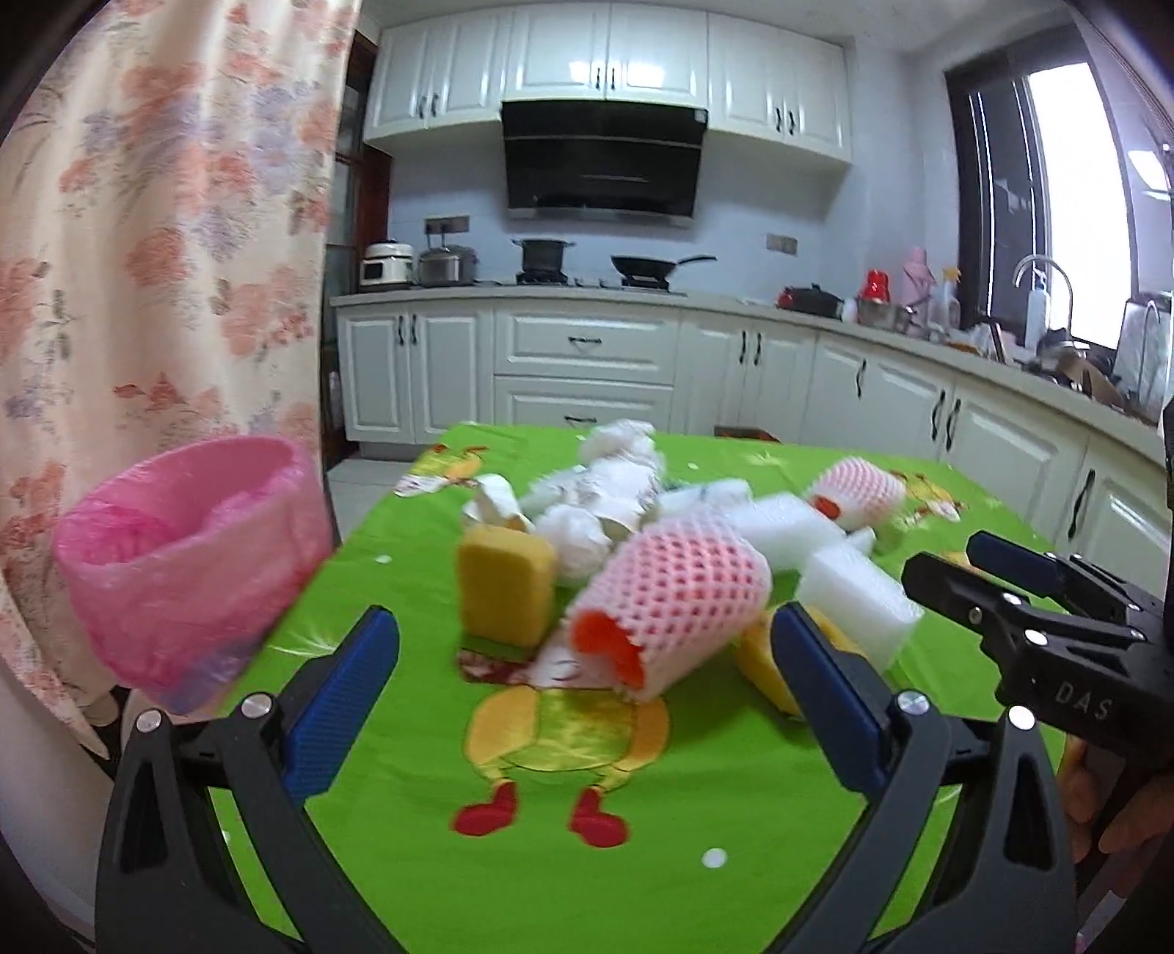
Input: If x runs from the photo's left edge rightward, is the yellow sponge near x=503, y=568's x minus the thick white foam block near x=841, y=584's x positive?
Output: no
Input: Suppose something hits the thick white foam block near x=841, y=584 on the side next to the yellow sponge. Does the thick white foam block near x=841, y=584 move right or left in the image?
Output: right
